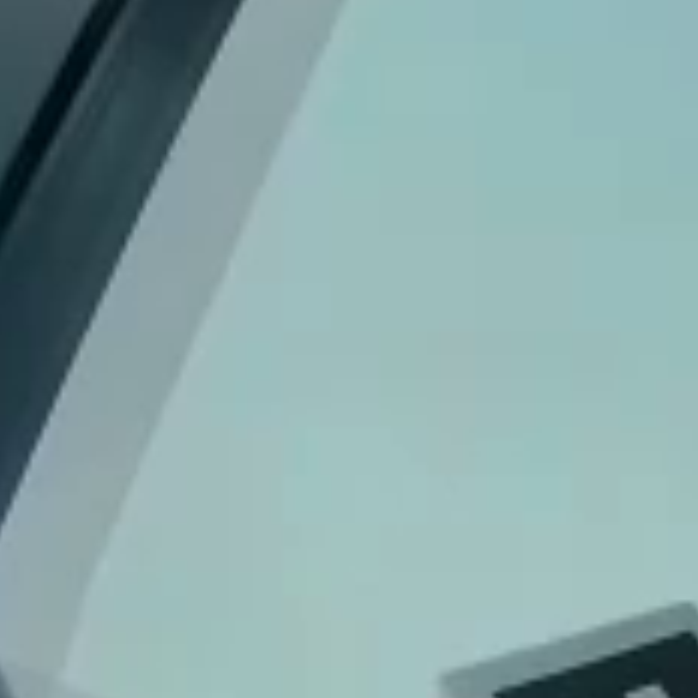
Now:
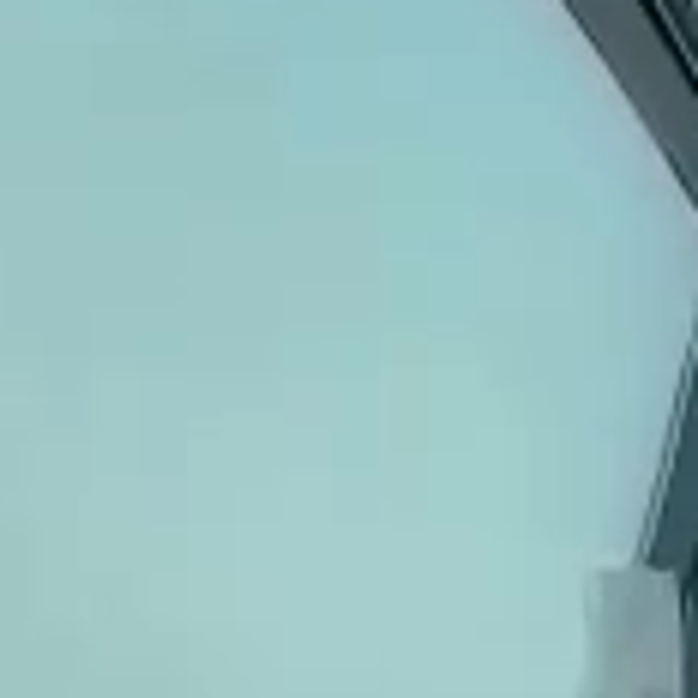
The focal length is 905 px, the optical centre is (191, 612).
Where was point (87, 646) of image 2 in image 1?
[440, 554]
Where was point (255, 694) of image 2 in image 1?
[561, 618]
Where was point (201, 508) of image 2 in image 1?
[537, 452]
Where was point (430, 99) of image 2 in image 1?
out of view
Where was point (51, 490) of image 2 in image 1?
[428, 422]
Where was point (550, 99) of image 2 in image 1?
out of view
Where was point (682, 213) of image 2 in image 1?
out of view
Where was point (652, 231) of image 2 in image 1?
out of view
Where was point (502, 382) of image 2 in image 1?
out of view
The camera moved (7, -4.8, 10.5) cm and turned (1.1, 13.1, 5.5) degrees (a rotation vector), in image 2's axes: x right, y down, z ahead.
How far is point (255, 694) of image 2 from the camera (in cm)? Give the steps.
Match in image 1: (561, 618)
Lens distortion: too large to triangulate
Depth by eye ≈ 50.5 cm
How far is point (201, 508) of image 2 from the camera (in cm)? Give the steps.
Match in image 1: (537, 452)
Lens distortion: too large to triangulate
Depth by eye ≈ 46.2 cm
